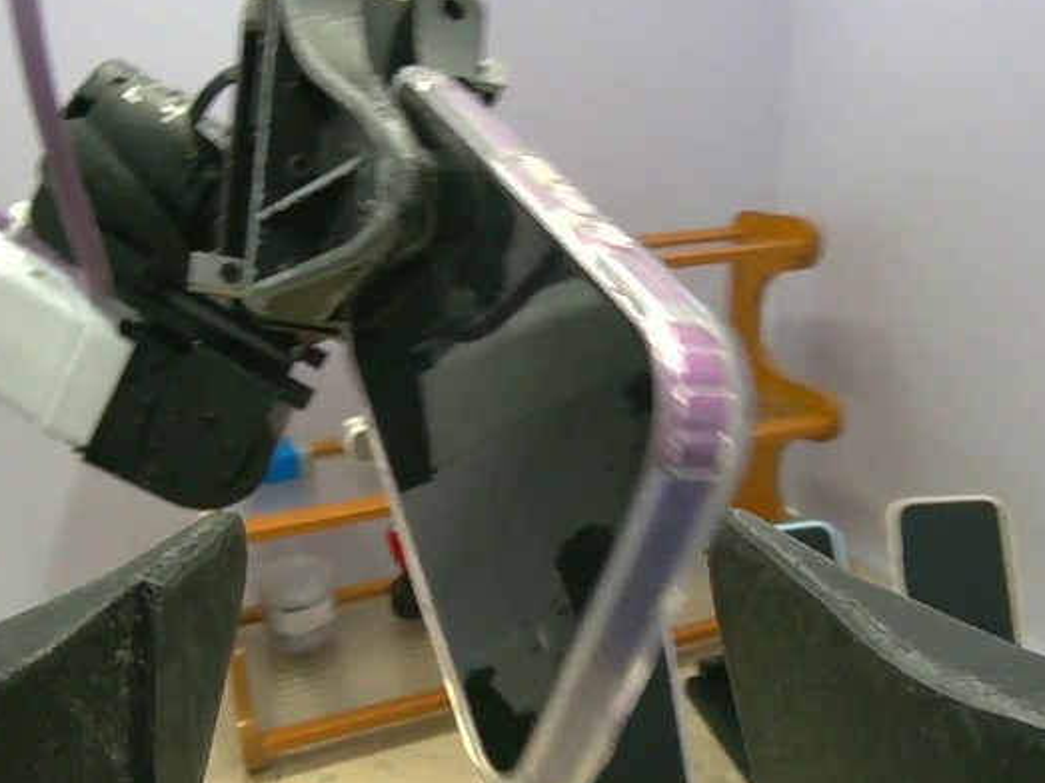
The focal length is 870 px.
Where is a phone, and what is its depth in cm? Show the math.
Location: (948, 532)
Edge pixels: (893, 575), (1012, 566)
Span in the image = √((1012 − 893)² + (575 − 566)²) = 119 px
Actual span ≈ 7.8 cm
Distance from the camera = focal length × actual span / span in the image = 870 × 7.8 / 119 = 57.0 cm
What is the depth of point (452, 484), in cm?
13.9
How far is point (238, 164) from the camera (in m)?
0.240
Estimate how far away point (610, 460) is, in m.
0.097
